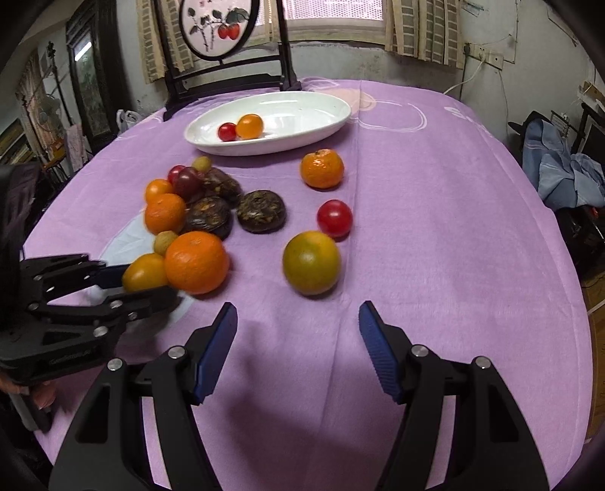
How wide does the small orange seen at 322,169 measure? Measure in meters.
Best guess: 0.042 meters.
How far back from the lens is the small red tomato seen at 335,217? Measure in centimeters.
Maybe 16.8 centimeters.
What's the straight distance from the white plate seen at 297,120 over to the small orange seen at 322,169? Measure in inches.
It comes to 7.5 inches.
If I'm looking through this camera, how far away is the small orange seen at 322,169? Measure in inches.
Around 8.1 inches.
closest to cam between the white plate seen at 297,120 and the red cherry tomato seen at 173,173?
The red cherry tomato is in front.
